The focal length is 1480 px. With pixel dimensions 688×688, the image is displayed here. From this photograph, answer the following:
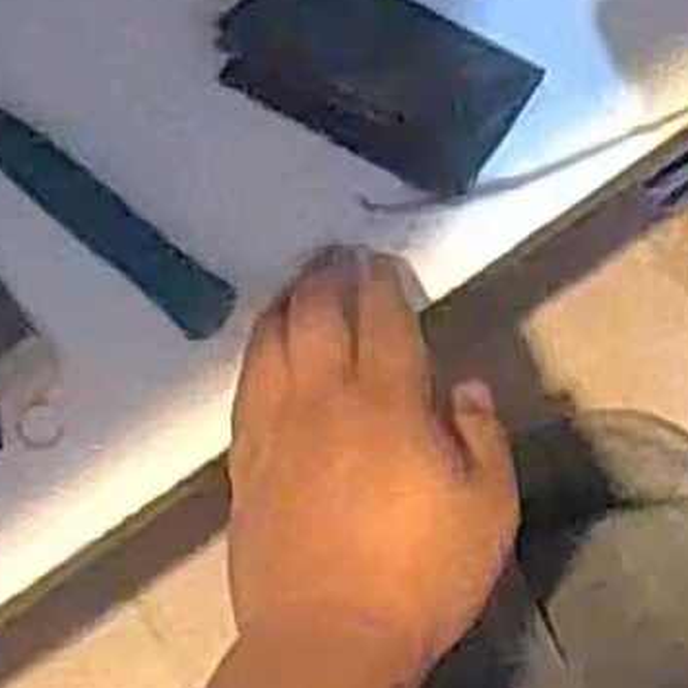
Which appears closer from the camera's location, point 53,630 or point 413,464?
point 413,464

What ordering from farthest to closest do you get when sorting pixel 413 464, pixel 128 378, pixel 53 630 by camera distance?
1. pixel 53 630
2. pixel 128 378
3. pixel 413 464

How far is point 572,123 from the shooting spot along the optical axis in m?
0.582

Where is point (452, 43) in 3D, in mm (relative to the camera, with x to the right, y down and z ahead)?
(43, -120, 586)

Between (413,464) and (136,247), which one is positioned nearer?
(413,464)

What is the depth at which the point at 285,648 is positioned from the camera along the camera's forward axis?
445 millimetres

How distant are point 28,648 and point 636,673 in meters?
0.287

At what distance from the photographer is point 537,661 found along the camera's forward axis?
63.2 centimetres

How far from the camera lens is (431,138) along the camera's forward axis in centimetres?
58.5

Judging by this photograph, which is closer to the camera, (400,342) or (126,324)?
(400,342)

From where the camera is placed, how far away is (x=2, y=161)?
1.977 ft

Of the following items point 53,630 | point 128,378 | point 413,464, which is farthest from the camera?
point 53,630

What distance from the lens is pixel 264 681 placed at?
0.436 meters

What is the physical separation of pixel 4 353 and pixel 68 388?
0.029 m

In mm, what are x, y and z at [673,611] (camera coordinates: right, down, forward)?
(136, 110, 610)

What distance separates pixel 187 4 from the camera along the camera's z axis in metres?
0.609

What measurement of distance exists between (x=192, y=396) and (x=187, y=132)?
0.106 metres

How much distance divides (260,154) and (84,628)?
25.8cm

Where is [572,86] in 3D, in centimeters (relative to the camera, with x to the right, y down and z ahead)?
(9.2, -10.4, 58.5)

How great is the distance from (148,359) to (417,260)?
0.357ft

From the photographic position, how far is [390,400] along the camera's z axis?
0.500m

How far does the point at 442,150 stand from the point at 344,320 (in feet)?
0.323

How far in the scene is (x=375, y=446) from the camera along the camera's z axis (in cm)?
48.8
